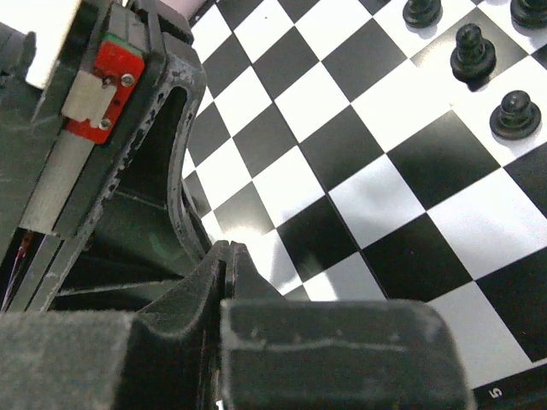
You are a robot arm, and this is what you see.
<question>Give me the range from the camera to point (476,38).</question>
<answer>Around 139 millimeters</answer>
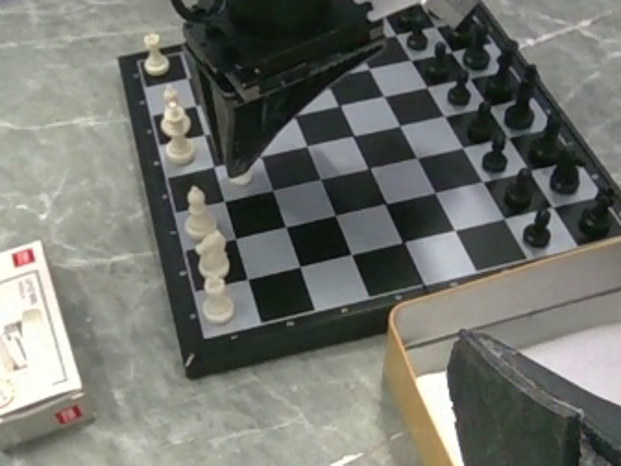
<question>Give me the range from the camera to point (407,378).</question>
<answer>Around 398 millimeters</answer>
